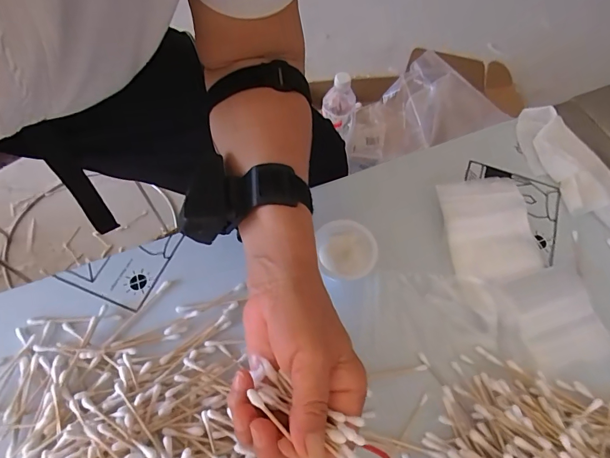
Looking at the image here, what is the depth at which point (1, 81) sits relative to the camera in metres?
0.218

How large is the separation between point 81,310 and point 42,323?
0.029 m

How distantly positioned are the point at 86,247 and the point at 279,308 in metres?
0.729

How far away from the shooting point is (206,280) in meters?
0.346

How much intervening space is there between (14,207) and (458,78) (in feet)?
3.376

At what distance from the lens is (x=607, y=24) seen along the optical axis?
1.029 meters

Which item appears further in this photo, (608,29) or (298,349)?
(608,29)

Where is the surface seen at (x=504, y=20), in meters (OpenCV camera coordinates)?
(0.591, -0.617, 1.208)

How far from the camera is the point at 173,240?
367mm

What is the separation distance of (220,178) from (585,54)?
115.3 centimetres

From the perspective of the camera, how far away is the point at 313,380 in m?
0.231

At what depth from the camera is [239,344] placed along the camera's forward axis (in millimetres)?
324

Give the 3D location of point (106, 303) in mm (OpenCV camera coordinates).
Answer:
(-162, 61, 333)

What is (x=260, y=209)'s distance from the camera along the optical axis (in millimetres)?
299

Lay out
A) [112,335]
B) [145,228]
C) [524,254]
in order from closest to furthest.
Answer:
[112,335] < [524,254] < [145,228]

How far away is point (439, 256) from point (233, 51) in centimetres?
24.6

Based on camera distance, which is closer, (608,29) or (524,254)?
(524,254)

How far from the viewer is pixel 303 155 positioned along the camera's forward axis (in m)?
0.335

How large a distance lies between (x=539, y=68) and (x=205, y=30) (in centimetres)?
111.5

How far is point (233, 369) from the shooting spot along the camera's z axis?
0.312 metres

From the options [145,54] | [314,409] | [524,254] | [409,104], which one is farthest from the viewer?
[409,104]

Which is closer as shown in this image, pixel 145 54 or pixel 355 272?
pixel 145 54

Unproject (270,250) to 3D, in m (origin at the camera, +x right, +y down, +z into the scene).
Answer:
(-0.024, 0.015, 0.283)
